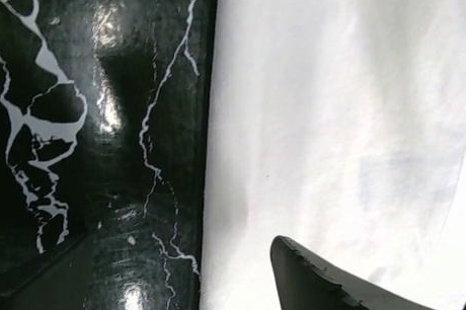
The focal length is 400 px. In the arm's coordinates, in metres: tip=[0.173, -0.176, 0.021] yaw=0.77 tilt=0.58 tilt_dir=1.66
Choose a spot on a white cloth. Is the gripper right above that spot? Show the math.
White cloth: pixel (357, 142)
Spot straight below the gripper: (165, 229)
Offset right in the image ≈ 0.085 m
Offset up in the image ≈ 0.032 m
Image right, in the arm's axes = (cos(yaw), sin(yaw)) = (cos(0.77), sin(0.77)) = (0.718, 0.696)
Image up, in the arm's axes = (-sin(yaw), cos(yaw)) = (-0.696, 0.718)
Move = offset right × image right + offset up × image up = 0.085 × (0.718, 0.696) + 0.032 × (-0.696, 0.718) = (0.039, 0.082) m
New position = tip + move = (0.173, -0.176) + (0.039, 0.082) = (0.212, -0.094) m
Distance to move = √(0.039² + 0.082²) = 0.091 m
Lined up (within 0.02 m)? 0.091 ≥ 0.02, so no
